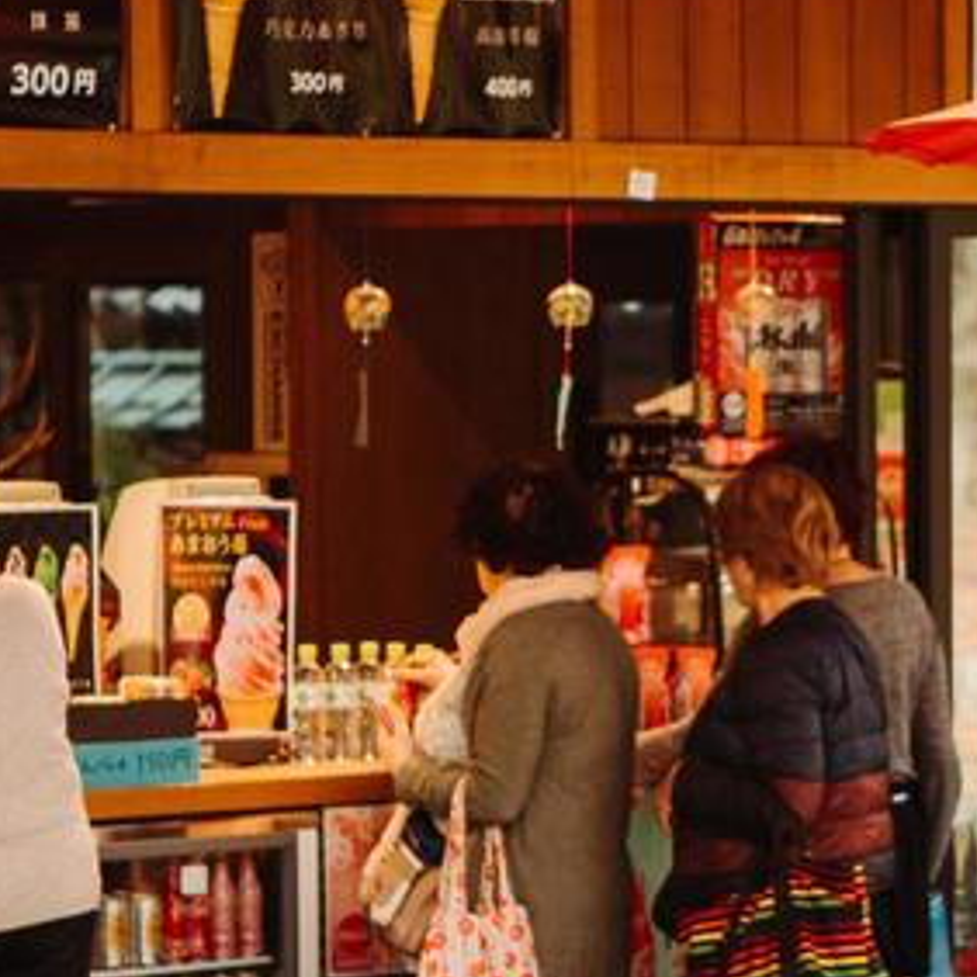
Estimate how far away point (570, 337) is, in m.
11.414
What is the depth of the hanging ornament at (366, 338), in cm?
1120.3
